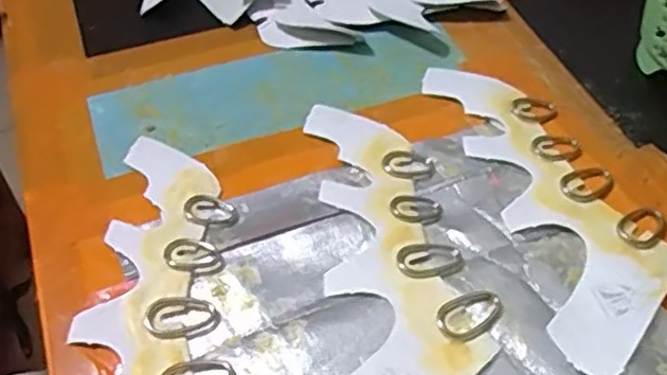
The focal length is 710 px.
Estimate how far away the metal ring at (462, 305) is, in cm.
33.1
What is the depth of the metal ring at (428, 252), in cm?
35.3
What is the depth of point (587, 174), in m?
0.39
